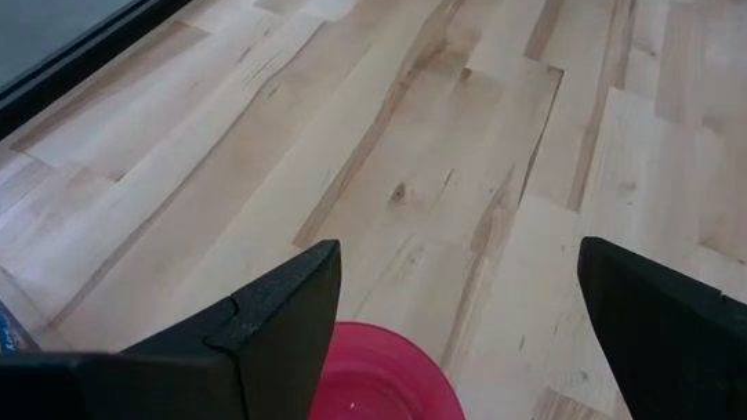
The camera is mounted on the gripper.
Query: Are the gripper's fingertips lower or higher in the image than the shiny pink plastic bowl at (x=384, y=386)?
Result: Higher
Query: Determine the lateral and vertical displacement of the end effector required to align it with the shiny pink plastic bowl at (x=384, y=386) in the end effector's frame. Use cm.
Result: Left by 3.0 centimetres, then down by 13.5 centimetres
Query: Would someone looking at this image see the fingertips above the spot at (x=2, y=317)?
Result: Yes
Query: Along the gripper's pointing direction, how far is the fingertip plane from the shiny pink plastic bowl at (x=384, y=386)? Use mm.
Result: 95 millimetres
